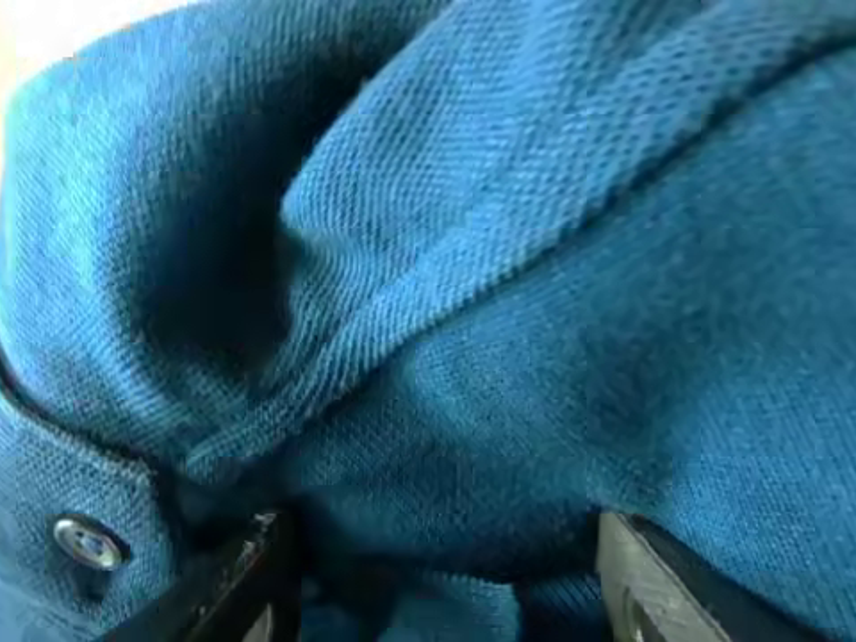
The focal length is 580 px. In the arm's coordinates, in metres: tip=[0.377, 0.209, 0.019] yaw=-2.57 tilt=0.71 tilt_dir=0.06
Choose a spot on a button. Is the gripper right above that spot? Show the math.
Button: at (86, 539)
Going straight down, the gripper lands at: (465, 532)
Gap right in the picture ≈ -0.042 m
Gap up in the picture ≈ 0.002 m
Picture right, in the arm's axes = (cos(yaw), sin(yaw)) = (cos(-2.57), sin(-2.57)) = (-0.841, -0.541)
Picture up, in the arm's axes = (-sin(yaw), cos(yaw)) = (0.541, -0.841)
Move = gap right × picture right + gap up × picture up = -0.042 × (-0.841, -0.541) + 0.002 × (0.541, -0.841) = (0.036, 0.021) m
Target = tip + move = (0.377, 0.209) + (0.036, 0.021) = (0.413, 0.230) m
Length of the move = √(0.036² + 0.021²) = 0.042 m
Lined up (within 0.02 m)? 0.042 ≥ 0.02, so no
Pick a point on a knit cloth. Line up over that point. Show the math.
Knit cloth: at (616, 268)
Going straight down, the gripper lands at: (465, 532)
Gap right in the picture ≈ 0.028 m
Gap up in the picture ≈ 0.044 m
Picture right, in the arm's axes = (cos(yaw), sin(yaw)) = (cos(-2.57), sin(-2.57)) = (-0.841, -0.541)
Picture up, in the arm's axes = (-sin(yaw), cos(yaw)) = (0.541, -0.841)
Move = gap right × picture right + gap up × picture up = 0.028 × (-0.841, -0.541) + 0.044 × (0.541, -0.841) = (0.000, -0.052) m
Target = tip + move = (0.377, 0.209) + (0.000, -0.052) = (0.377, 0.157) m
Length of the move = √(0.000² + (-0.052)²) = 0.052 m
Lined up before moving (within 0.02 m)? 0.052 ≥ 0.02, so no
